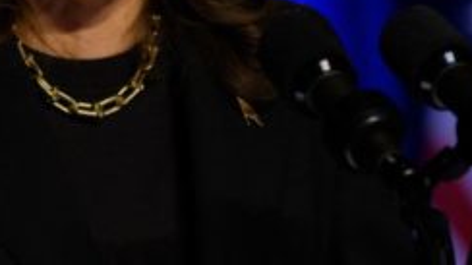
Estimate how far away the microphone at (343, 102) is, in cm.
500.7
